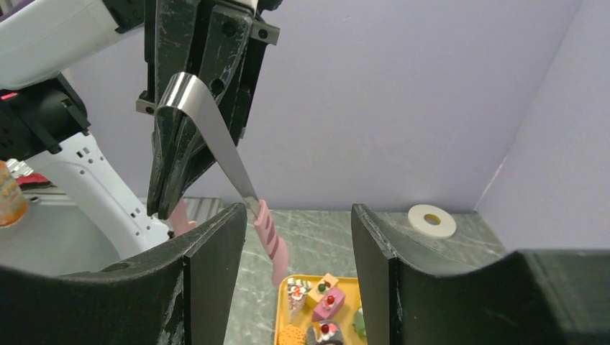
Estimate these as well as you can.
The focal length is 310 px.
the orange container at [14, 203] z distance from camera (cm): 66.0
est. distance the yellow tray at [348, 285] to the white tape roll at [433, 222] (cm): 32.0
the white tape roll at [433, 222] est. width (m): 0.121
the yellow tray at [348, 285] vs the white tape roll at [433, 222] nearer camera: yellow tray
